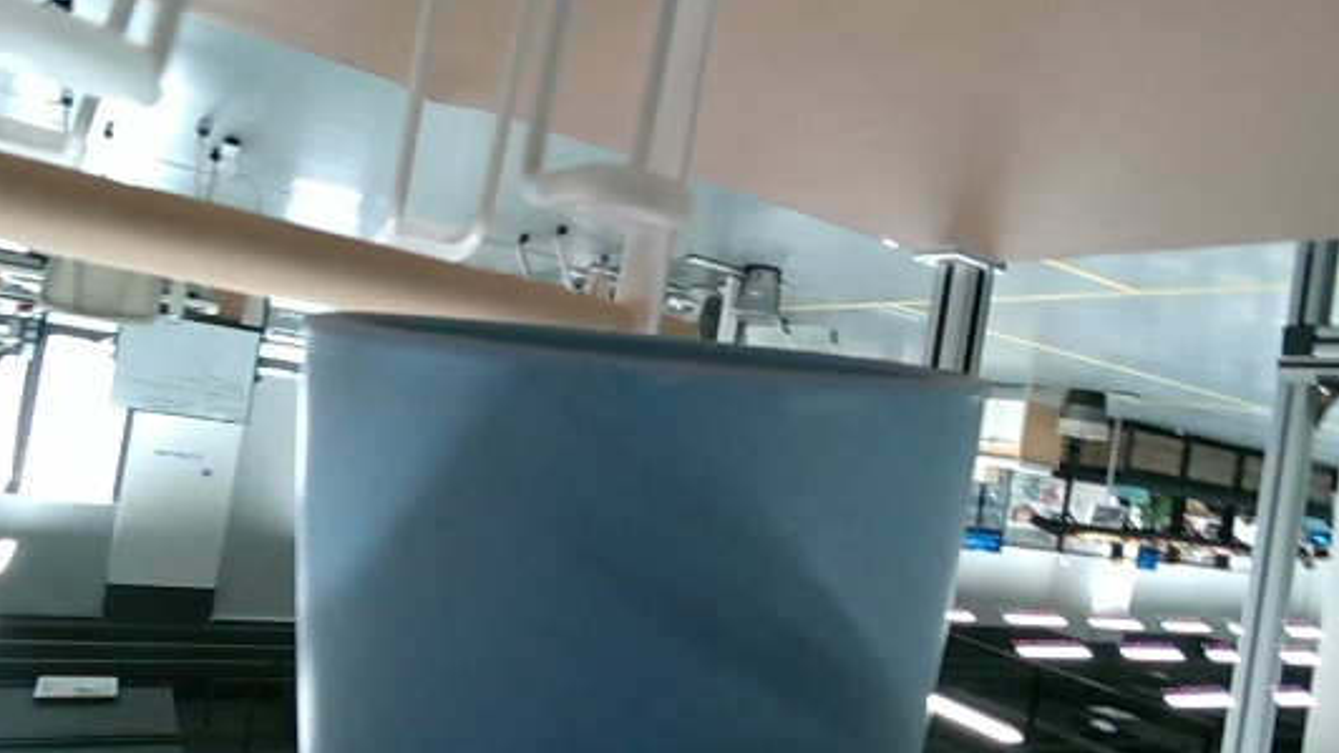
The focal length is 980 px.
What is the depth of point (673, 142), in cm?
22.6
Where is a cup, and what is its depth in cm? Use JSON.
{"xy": [627, 645], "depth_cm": 8.8}
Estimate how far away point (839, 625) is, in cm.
9.4
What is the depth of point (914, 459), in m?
0.10
